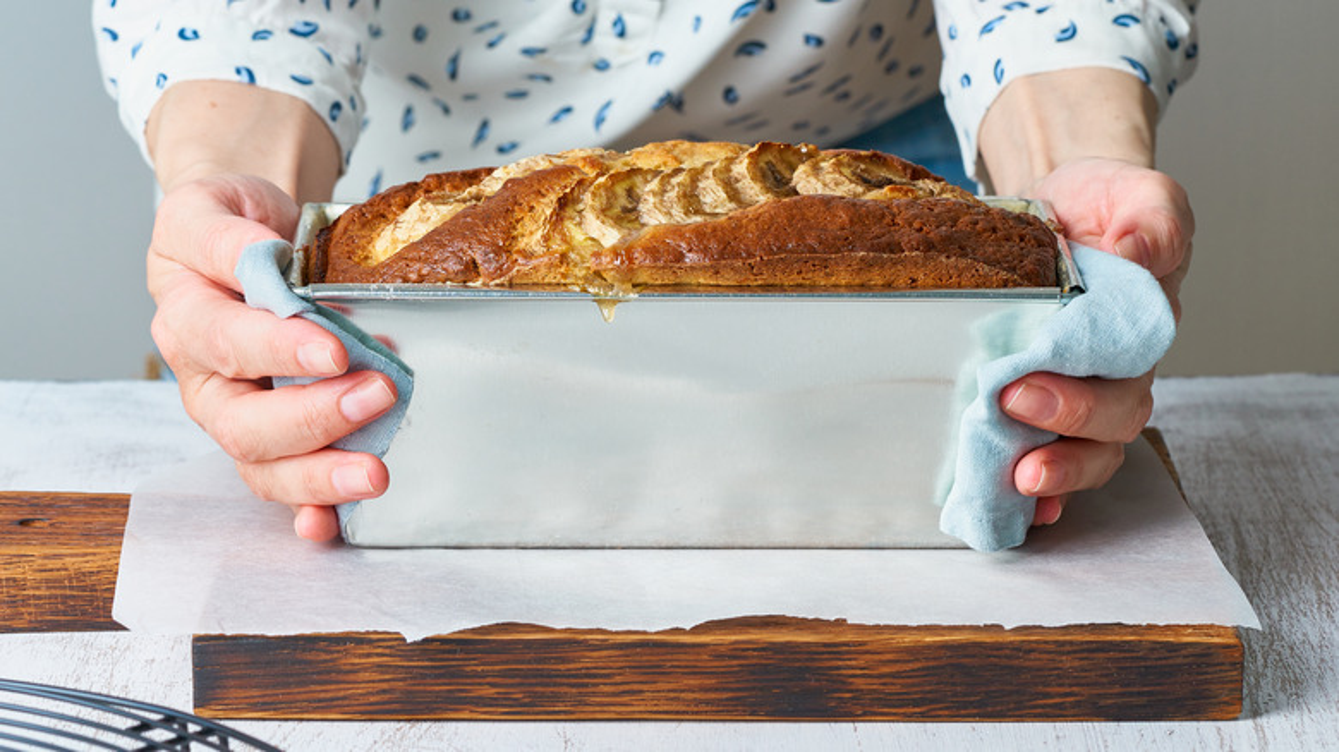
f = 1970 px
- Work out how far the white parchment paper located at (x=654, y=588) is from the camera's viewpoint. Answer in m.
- 0.621 metres
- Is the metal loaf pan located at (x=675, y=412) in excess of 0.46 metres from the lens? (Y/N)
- Y
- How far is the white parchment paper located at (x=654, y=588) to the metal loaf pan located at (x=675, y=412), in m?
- 0.057 metres
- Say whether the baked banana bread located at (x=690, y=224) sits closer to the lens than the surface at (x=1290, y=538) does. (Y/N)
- Y
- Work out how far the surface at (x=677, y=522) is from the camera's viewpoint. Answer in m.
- 0.636 metres
